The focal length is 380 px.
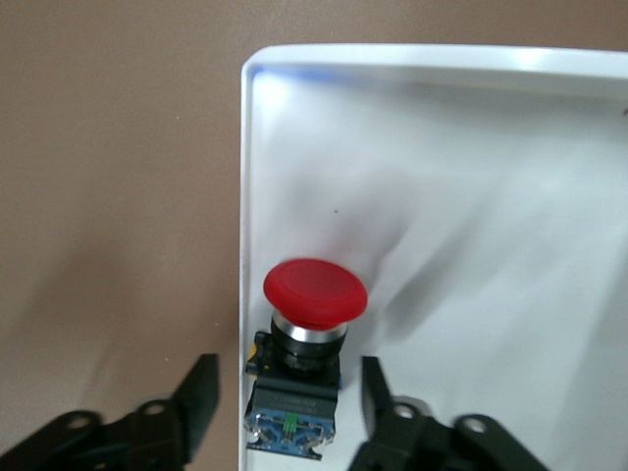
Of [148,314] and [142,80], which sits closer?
[142,80]

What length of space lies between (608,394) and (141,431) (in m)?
0.20

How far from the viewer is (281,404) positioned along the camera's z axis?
0.476 feet

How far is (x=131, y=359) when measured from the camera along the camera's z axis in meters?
0.35

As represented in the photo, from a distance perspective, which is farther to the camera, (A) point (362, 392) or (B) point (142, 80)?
(B) point (142, 80)

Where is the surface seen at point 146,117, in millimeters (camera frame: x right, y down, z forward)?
(-125, -88, 279)

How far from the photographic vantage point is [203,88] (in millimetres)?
271

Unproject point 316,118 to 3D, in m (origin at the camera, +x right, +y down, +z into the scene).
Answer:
(0.000, -0.045, 0.143)

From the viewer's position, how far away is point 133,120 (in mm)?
279

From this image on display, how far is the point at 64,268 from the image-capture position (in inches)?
12.66

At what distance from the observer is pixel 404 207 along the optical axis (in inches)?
6.06

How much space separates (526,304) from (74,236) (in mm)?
329

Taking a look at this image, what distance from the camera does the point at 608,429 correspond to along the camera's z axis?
0.586ft

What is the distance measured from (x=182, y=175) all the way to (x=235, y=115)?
63 mm

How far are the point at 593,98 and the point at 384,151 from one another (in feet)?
0.23

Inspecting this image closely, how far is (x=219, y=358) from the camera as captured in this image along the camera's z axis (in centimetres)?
35.1

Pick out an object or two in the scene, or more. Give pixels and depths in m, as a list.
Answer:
- red button [315,340]: 0.144 m

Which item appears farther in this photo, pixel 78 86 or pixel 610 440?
pixel 78 86
